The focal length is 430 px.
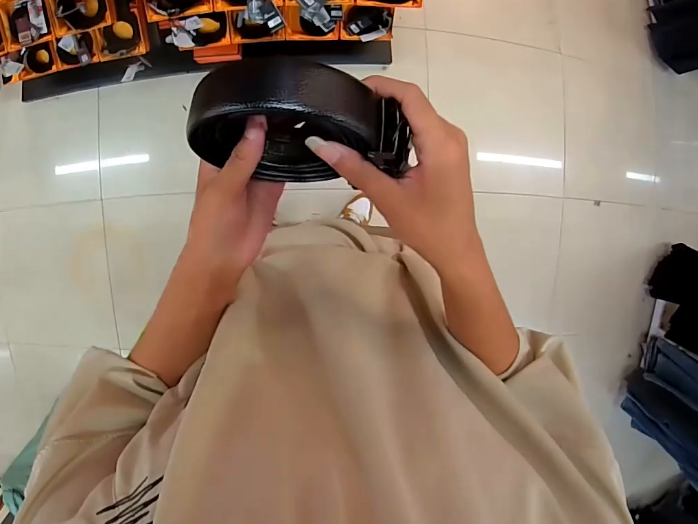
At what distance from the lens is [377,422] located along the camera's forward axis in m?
0.268

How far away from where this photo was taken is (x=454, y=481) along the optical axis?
230mm

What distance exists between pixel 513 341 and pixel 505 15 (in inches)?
60.02

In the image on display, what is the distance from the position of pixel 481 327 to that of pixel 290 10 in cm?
105.7

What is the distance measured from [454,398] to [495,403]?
3.9 centimetres

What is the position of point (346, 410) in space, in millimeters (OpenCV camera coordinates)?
(0, 100, 274)

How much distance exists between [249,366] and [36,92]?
61.08 inches

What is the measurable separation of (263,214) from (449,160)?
158 millimetres

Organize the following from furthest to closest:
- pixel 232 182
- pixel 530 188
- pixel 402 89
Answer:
pixel 530 188 > pixel 232 182 > pixel 402 89

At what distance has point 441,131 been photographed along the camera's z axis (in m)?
0.246

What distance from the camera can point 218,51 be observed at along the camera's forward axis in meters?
1.162

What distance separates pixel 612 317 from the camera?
71.33 inches

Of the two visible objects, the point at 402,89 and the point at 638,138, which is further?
the point at 638,138

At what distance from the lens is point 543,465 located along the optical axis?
0.855ft

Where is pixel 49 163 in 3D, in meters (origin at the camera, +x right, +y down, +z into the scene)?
(-1.106, -0.391, 1.274)

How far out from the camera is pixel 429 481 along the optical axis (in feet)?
0.741

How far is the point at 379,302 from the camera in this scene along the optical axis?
17.45 inches

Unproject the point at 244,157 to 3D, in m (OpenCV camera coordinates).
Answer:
(-0.068, -0.070, 0.271)

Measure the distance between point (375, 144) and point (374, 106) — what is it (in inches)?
0.97

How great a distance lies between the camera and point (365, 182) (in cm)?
26.9

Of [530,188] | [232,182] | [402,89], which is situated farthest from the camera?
[530,188]
